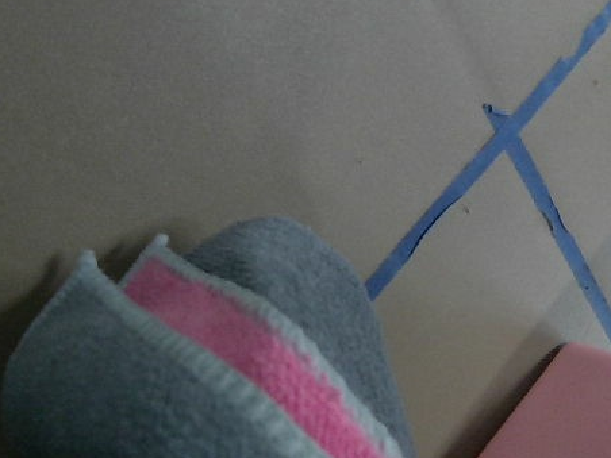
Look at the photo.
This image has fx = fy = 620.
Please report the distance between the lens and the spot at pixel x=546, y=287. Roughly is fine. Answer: I'd say 31 cm.
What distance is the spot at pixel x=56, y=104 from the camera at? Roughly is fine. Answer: It's roughly 18 cm from the lens.
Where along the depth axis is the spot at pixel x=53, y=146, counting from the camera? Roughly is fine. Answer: 19 cm from the camera.
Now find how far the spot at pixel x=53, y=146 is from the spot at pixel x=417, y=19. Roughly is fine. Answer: Just about 14 cm.
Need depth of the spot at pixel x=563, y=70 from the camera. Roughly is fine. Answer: Roughly 29 cm.
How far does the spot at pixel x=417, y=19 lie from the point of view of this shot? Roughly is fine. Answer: Approximately 24 cm.
